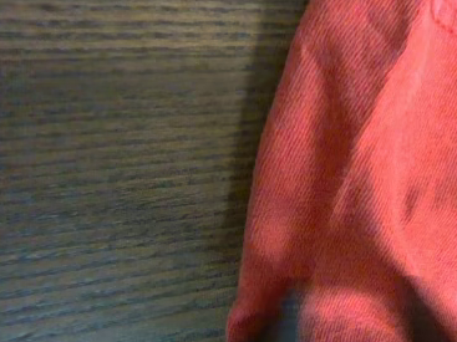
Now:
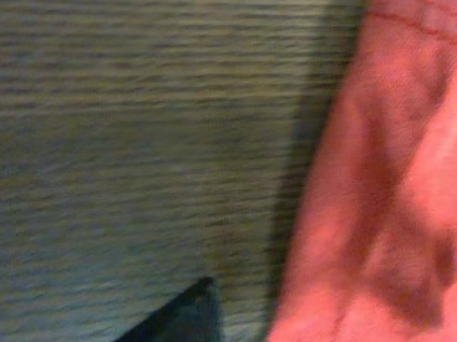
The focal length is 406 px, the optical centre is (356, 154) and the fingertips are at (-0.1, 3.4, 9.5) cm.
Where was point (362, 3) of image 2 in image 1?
out of view
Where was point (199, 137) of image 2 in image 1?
[140, 90]
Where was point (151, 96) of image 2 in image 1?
[82, 42]
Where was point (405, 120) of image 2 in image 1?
[362, 68]
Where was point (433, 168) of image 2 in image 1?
[394, 121]
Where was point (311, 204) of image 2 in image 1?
[269, 161]
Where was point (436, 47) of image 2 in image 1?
out of view
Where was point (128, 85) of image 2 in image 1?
[56, 29]
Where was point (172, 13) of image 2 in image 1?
out of view
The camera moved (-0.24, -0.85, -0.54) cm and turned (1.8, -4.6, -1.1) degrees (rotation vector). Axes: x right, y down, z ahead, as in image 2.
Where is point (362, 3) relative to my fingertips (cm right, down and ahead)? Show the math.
Same point in image 1: out of view, so can't triangulate
Depth ≈ 10.9 cm
Right of the camera = (x - centre x) · depth / focal length = (362 - 356) · 10.9 / 406 = 0.2 cm
Down from the camera = (y - centre y) · depth / focal length = (3 - 154) · 10.9 / 406 = -4.1 cm
From the fingertips = (right, down, depth) - fingertips = (0.2, -4.1, 10.9) - (-0.1, 3.4, 9.5) = (0.3, -7.5, 1.4) cm
Would the fingertips close on that exact spot? no
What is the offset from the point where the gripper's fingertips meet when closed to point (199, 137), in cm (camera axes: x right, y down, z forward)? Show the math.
Same point in image 1: (140, 90)
Lens distortion: small
Without the rotation = (140, 90) rotated by (-1.8, 4.6, 1.1) degrees = (182, 102)
Parallax in y = 102 - 137 = -35 px
Pixels from centre = 102 - 154 = -52 px
Depth = (focal length · move down - pixels from centre · move ahead) / parallax = (406 · (-0.85) - (-52) · (-0.54)) / (-35) = (-345.1 - 28.08) / (-35) = -373.18 / (-35) = 10.7 cm
Right of the camera = (x - centre x) · depth / focal length = (199 - 356) · 10.7 / 406 = -4.1 cm
Down from the camera = (y - centre y) · depth / focal length = (137 - 154) · 10.7 / 406 = -0.4 cm
From the fingertips = (right, down, depth) - fingertips = (-4.1, -0.4, 10.7) - (-0.1, 3.4, 9.5) = (-4.0, -3.8, 1.2) cm
Would the fingertips close on that exact spot? no
